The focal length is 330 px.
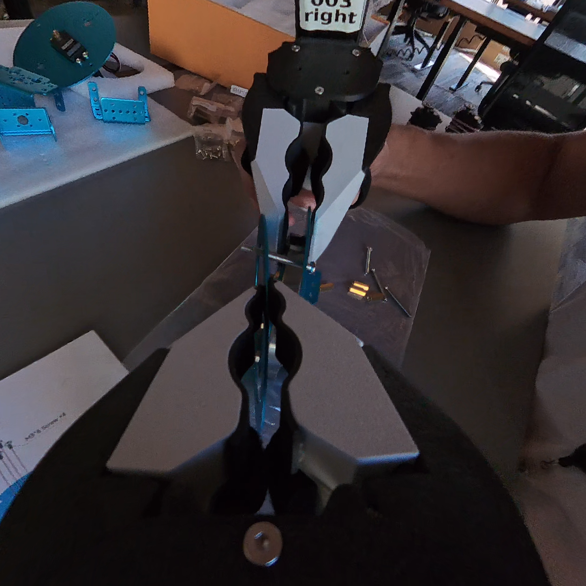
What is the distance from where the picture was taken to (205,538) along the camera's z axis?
4.7 cm

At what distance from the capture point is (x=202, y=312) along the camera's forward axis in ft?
0.815

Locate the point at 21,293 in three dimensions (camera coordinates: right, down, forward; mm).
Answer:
(-189, 1, 212)

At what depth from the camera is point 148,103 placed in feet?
1.313

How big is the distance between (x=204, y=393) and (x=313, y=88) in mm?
208

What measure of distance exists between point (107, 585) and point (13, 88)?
42.2 centimetres

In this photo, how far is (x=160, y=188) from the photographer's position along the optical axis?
1.052ft

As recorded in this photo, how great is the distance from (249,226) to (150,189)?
4.00 inches

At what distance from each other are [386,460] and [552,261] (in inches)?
20.21

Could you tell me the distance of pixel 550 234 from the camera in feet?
1.670

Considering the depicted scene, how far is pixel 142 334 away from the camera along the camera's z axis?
22.1cm

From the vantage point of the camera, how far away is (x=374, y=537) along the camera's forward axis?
0.160 ft

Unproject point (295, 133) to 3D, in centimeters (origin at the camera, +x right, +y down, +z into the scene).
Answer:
(0.0, -9.5, 20.5)

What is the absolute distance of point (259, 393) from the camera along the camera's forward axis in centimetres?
15.9

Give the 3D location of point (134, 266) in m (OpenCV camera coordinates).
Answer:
(-0.129, -0.020, 0.255)

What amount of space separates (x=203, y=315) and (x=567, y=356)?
32.8 centimetres

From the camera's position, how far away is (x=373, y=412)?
75 millimetres

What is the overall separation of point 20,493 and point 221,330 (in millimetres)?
59
